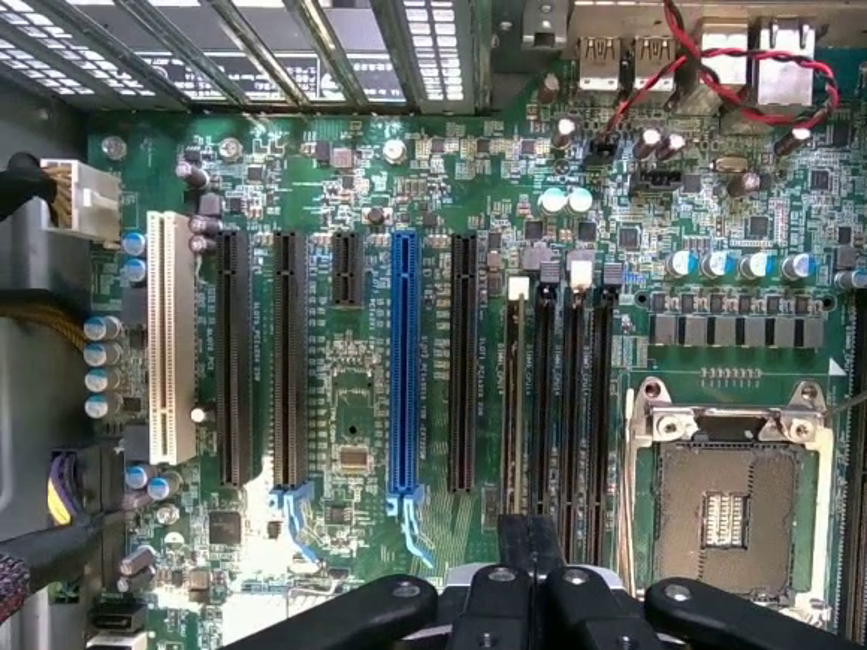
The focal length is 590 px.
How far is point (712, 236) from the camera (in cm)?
20.6
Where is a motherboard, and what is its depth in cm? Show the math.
Position in the image: (410, 329)
Edges: (89, 385), (854, 335)
Size in the image = sqrt((854 - 89)^2 + (385 - 335)^2) = 767 px
Physical size: about 26.9 cm
Depth = focal length * physical size / size in the image = 590 * 26.9 / 767 = 20.7 cm
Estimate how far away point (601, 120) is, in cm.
20.3
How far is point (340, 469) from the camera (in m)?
0.212
